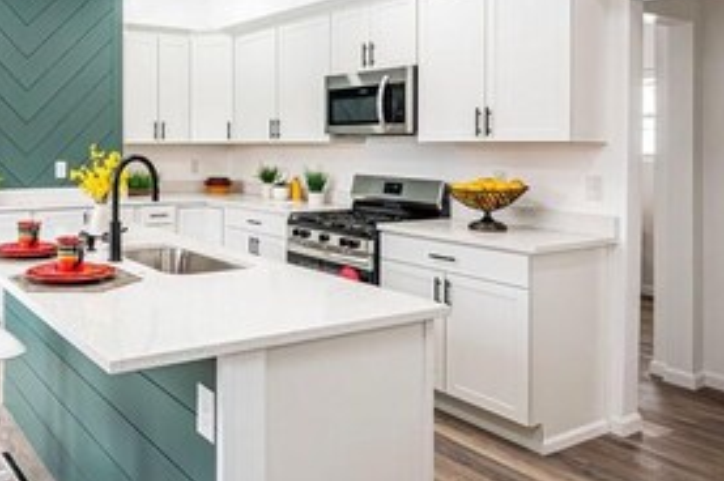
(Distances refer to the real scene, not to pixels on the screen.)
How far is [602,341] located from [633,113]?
111 centimetres

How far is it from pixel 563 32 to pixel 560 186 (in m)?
0.86

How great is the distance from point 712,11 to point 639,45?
41.4 inches

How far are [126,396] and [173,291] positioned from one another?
0.36 m

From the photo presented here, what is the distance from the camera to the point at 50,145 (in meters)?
4.92

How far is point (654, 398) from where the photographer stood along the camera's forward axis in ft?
15.0

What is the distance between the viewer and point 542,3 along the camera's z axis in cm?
362

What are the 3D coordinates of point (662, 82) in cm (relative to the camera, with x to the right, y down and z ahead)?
(169, -98, 463)

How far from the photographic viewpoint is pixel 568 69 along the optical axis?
3577mm

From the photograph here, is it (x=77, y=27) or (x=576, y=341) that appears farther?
(x=77, y=27)

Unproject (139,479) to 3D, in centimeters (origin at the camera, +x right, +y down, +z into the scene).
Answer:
(-67, 71, 209)

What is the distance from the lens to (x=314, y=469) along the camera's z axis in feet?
6.18

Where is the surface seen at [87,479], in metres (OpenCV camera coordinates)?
(-0.98, 0.84, 2.44)

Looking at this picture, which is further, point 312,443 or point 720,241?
point 720,241

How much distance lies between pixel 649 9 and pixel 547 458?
2.49 metres

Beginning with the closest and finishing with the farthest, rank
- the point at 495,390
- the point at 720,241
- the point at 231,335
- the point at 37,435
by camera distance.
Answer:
the point at 231,335
the point at 37,435
the point at 495,390
the point at 720,241

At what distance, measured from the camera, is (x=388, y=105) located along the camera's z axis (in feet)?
14.4

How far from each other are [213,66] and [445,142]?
2.33 m

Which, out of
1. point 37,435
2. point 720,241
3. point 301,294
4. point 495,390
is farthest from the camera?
point 720,241

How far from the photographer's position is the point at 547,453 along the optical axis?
142 inches

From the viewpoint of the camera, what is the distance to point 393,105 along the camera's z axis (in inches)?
172

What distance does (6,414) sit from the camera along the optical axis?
10.9 ft

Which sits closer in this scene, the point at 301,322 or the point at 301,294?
the point at 301,322
